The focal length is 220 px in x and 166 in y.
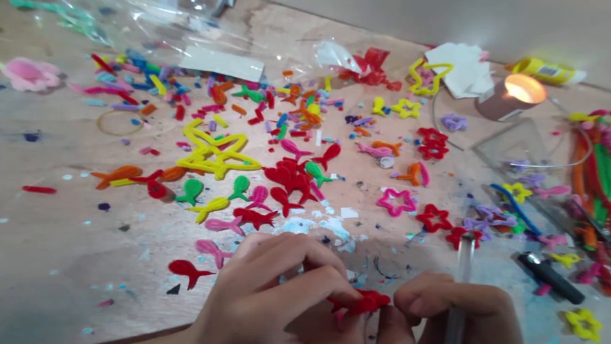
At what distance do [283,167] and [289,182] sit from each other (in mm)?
20

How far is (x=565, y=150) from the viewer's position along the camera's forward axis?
0.332 meters

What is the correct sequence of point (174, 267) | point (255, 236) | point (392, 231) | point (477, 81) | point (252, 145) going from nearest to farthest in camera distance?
point (255, 236) → point (174, 267) → point (392, 231) → point (252, 145) → point (477, 81)

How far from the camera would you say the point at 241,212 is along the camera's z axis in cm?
19.9

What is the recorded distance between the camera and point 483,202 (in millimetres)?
262

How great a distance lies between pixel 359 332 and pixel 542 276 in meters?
0.270

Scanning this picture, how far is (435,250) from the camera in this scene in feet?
0.725

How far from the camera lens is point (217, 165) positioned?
0.229 metres

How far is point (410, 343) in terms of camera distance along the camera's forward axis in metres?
0.090

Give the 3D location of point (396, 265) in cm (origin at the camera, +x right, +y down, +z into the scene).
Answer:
(9.3, 12.6, 20.6)

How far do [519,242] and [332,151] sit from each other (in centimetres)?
26.1

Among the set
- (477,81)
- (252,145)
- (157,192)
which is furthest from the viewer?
(477,81)

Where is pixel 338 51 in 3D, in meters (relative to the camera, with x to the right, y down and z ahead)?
(0.038, -0.177, 0.285)

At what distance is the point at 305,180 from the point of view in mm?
230

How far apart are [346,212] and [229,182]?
0.426 ft

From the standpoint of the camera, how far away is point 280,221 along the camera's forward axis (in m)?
0.215

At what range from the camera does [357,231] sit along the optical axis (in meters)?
0.219

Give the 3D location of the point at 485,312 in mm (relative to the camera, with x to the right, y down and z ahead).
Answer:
(82, 84, 85)

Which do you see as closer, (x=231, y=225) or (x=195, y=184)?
(x=231, y=225)

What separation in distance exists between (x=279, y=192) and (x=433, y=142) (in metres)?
0.214

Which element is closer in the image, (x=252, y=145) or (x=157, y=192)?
(x=157, y=192)

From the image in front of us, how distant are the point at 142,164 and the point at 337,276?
0.751 feet
